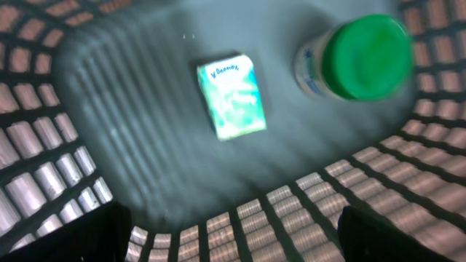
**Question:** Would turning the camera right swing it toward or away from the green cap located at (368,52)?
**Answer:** toward

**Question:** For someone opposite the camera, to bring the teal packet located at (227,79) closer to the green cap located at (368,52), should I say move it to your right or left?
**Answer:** left

